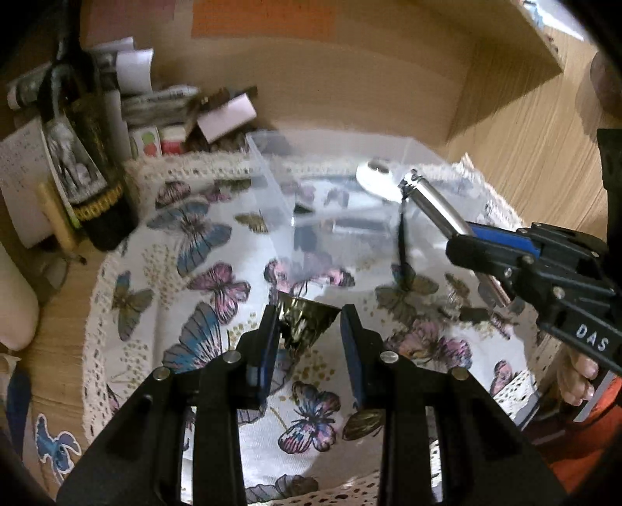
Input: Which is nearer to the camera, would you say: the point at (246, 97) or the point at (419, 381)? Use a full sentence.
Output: Between the point at (246, 97) and the point at (419, 381), the lens is nearest to the point at (419, 381).
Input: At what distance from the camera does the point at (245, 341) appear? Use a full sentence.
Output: The point at (245, 341) is at a depth of 8.7 cm.
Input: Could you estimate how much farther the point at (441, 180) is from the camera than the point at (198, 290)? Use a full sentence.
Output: From the camera, the point at (441, 180) is more distant than the point at (198, 290) by 11.5 cm.
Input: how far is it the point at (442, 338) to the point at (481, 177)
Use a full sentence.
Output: The estimated distance from the point at (481, 177) to the point at (442, 338) is 35.2 cm.
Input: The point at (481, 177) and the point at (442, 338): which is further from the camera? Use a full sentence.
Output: Of the point at (481, 177) and the point at (442, 338), the one with the larger depth is the point at (481, 177).
